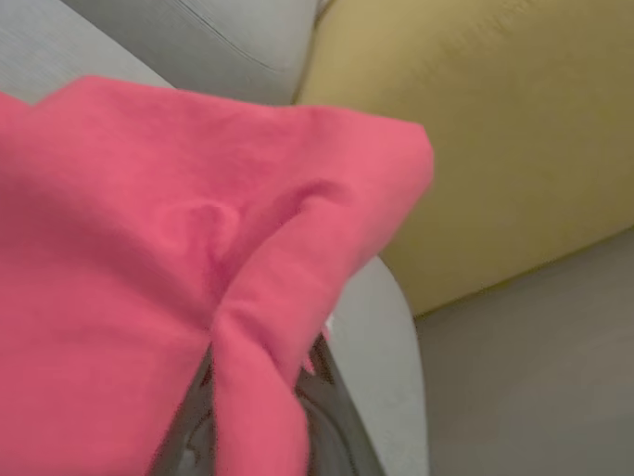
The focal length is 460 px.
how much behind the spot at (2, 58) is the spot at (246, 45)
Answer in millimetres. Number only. 266
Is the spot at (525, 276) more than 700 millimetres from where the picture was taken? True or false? False
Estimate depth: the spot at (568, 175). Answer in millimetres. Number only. 448
